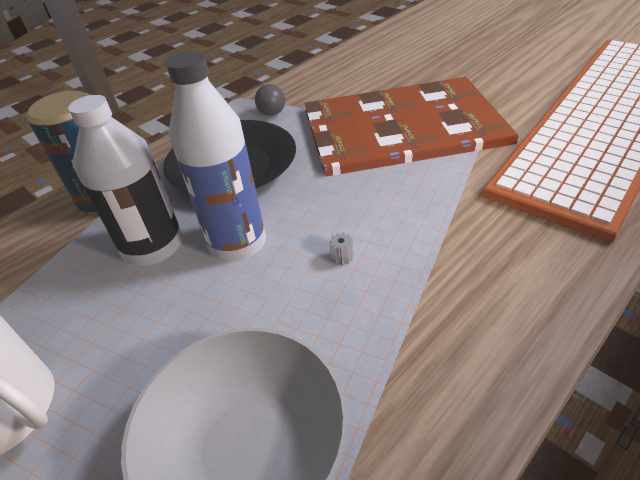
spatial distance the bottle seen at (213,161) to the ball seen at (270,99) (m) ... 0.281
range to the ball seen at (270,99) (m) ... 0.642
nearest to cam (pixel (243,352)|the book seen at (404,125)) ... pixel (243,352)
